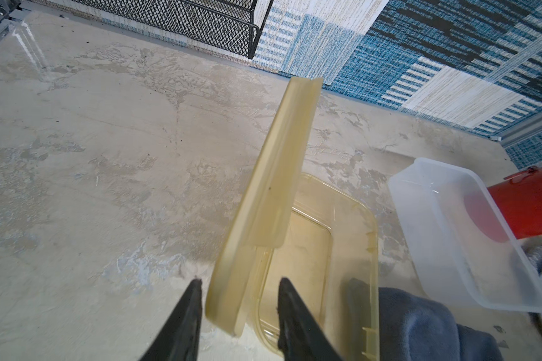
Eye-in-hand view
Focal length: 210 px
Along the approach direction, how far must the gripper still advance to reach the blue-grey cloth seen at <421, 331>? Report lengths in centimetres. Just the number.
4.9
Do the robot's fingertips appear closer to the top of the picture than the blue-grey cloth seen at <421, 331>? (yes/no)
yes
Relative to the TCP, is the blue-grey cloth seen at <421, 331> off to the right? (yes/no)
yes
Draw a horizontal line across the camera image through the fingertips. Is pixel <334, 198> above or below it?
above
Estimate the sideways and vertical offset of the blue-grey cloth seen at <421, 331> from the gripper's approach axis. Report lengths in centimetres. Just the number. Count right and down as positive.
17.0, 13.1
